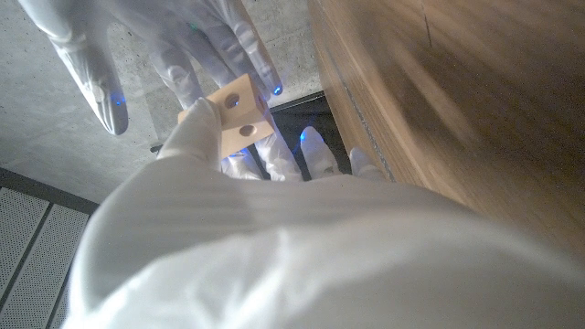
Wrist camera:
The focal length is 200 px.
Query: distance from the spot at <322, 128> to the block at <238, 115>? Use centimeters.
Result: 64.4 centimeters
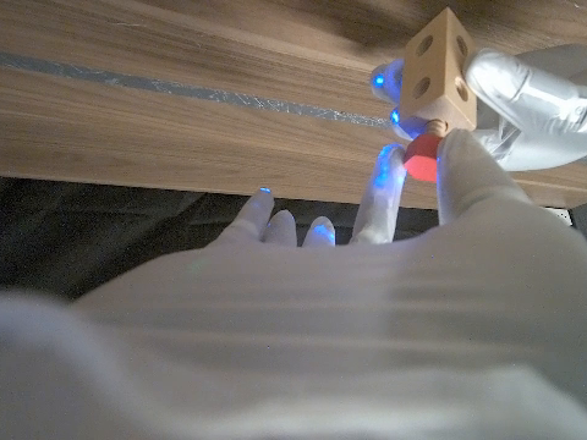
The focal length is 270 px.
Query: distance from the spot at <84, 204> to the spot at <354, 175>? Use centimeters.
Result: 48.2 centimeters
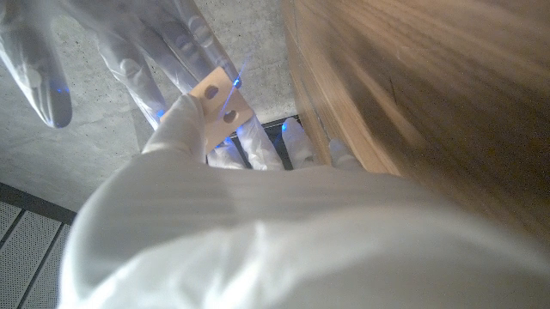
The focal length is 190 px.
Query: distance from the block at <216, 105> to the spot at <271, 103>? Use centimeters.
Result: 77.6 centimeters
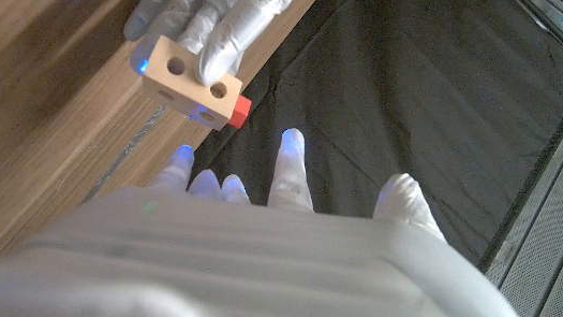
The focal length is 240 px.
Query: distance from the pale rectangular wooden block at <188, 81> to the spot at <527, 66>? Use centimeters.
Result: 109.3 centimeters
